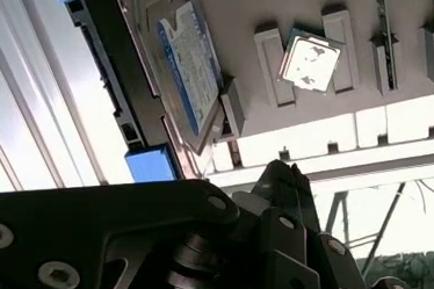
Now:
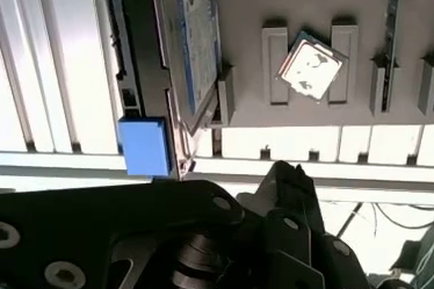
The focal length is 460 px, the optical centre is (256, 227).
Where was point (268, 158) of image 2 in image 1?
[287, 159]
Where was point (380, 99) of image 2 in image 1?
[385, 77]
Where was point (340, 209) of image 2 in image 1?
[384, 192]
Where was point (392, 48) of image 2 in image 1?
[387, 24]
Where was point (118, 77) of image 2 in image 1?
[116, 114]
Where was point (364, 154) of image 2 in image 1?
[384, 136]
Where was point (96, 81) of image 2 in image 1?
[111, 120]
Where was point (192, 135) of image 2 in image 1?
[199, 154]
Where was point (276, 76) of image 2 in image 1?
[277, 77]
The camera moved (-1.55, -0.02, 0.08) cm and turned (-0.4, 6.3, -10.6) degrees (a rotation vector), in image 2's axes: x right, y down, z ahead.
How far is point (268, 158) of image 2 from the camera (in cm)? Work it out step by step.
Match in image 1: (287, 159)
Lens distortion: small
Without the rotation = (287, 159) rotated by (0.4, -6.3, 10.6) degrees = (249, 158)
Parallax in x = 249 − 268 = -19 px
Pixels from centre = 249 − 256 = -7 px
Depth = (focal length × move right − pixels from centre × move ahead) / parallax = (460 × (-1.55) − (-7) × 0.08) / (-19) = (-713 − (-0.56)) / (-19) = -712.44 / (-19) = 37.5 cm
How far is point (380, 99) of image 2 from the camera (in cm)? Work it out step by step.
Match in image 1: (385, 77)
Lens distortion: small
Without the rotation = (385, 77) rotated by (0.4, -6.3, 10.6) degrees = (357, 99)
Parallax in x = 357 − 380 = -23 px
Pixels from centre = 357 − 256 = 101 px
Depth = (focal length × move right − pixels from centre × move ahead) / parallax = (460 × (-1.55) − 101 × 0.08) / (-23) = (-713 − 8.08) / (-23) = -721.08 / (-23) = 31.4 cm
